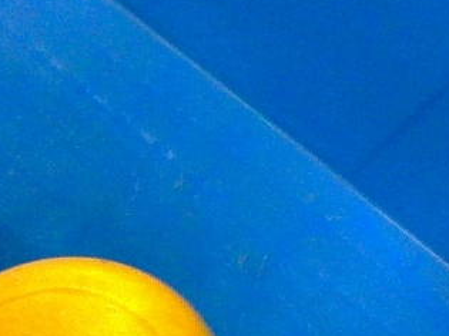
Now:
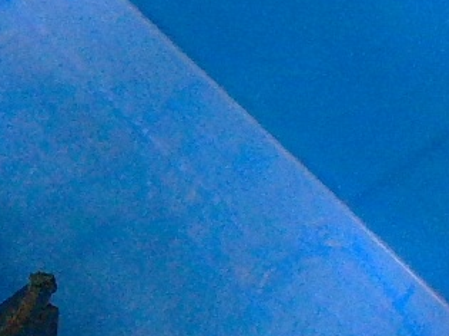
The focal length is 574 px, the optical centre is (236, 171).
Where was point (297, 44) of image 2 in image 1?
[274, 13]
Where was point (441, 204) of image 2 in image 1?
[441, 167]
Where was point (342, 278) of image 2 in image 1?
[346, 253]
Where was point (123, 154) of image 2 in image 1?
[105, 146]
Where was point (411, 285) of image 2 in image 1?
[418, 254]
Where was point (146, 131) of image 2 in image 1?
[127, 120]
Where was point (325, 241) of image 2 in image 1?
[324, 216]
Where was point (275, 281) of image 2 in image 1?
[276, 263]
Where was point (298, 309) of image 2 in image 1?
[302, 290]
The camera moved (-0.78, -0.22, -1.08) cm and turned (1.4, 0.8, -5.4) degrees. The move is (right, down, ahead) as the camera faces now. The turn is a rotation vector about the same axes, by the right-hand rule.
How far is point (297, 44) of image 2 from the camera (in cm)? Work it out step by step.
Same point in image 1: (274, 13)
Lens distortion: small
With the camera's turn undone = (274, 13) rotated by (-1.4, -0.8, 5.4) degrees = (280, 32)
Shift in x = 280 - 297 = -17 px
Pixels from centre = 280 - 236 = 44 px
Depth = (focal length · move right - pixels from centre · move ahead) / shift = (574 · (-0.78) - 44 · (-1.08)) / (-17) = (-447.72 - (-47.52)) / (-17) = -400.2 / (-17) = 23.5 cm
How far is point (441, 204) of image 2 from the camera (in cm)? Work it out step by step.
Same point in image 1: (441, 167)
Lens distortion: small
With the camera's turn undone = (441, 167) rotated by (-1.4, -0.8, 5.4) degrees = (431, 200)
Shift in x = 431 - 441 = -10 px
Pixels from centre = 431 - 236 = 195 px
Depth = (focal length · move right - pixels from centre · move ahead) / shift = (574 · (-0.78) - 195 · (-1.08)) / (-10) = (-447.72 - (-210.6)) / (-10) = -237.12 / (-10) = 23.7 cm
